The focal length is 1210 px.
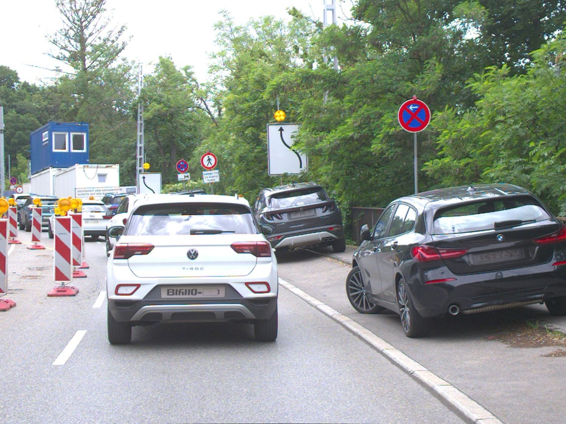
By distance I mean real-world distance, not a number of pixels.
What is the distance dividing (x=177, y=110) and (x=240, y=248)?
60.7 meters

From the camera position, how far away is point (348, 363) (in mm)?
11205

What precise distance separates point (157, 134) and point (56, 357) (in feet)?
214

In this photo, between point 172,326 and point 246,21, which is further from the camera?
point 246,21

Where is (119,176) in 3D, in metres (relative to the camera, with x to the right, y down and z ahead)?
(-9.20, -2.01, 67.96)

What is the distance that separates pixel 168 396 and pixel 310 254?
18.8m

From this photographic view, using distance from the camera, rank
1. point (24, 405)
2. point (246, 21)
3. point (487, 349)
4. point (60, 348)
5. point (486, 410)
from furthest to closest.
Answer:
point (246, 21) → point (60, 348) → point (487, 349) → point (24, 405) → point (486, 410)

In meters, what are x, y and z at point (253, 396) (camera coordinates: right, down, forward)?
(-0.22, 1.41, 9.30)

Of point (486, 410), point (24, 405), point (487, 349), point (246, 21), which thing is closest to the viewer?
point (486, 410)

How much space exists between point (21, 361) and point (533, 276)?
5.00m

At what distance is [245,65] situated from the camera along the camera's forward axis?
51460mm

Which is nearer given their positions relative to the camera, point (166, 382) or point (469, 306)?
point (166, 382)

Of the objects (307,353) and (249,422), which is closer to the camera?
(249,422)

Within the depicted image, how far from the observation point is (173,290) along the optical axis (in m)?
11.5

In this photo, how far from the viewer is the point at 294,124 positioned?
1482 inches

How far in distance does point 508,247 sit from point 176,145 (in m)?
63.5

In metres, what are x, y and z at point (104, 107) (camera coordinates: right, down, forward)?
(-11.16, -6.51, 75.63)

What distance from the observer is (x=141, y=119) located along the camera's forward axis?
71297mm

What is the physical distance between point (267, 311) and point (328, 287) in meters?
8.20

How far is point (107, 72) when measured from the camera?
2992 inches

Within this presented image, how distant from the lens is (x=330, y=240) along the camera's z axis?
26430 millimetres

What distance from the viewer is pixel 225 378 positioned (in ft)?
33.7

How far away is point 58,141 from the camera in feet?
247
